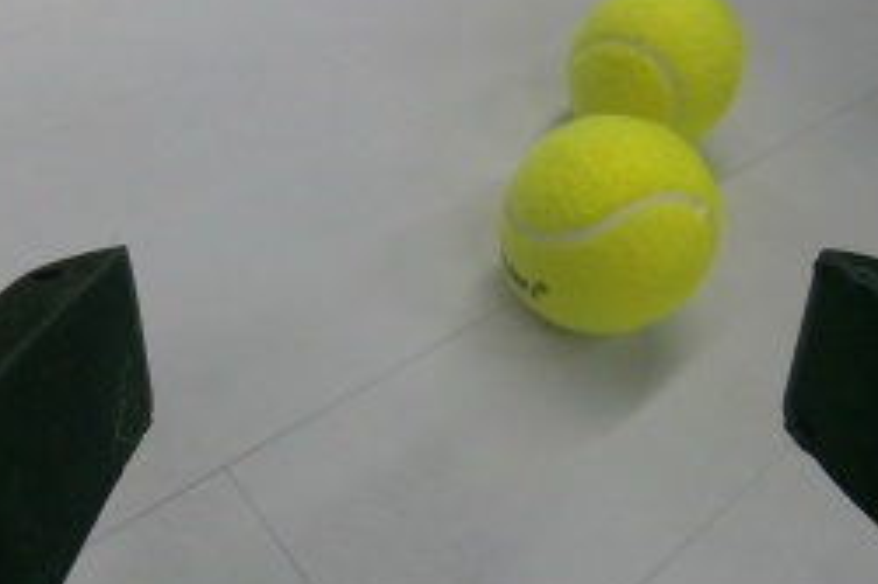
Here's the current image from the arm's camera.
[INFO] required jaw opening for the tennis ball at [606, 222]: 2.4 inches
